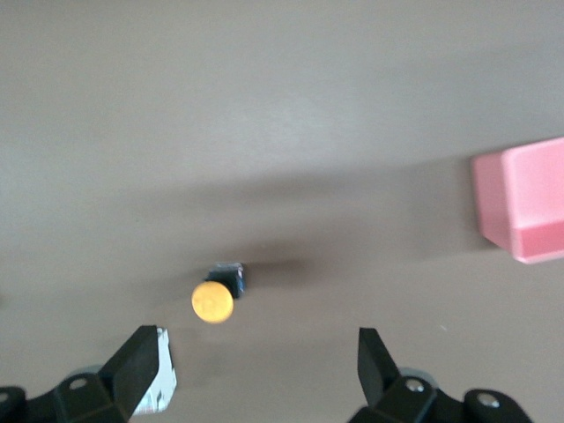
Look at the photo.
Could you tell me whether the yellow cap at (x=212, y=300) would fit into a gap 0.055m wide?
yes
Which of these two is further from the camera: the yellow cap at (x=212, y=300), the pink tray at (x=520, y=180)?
the pink tray
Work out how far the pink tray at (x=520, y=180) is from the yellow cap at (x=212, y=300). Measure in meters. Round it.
0.36m
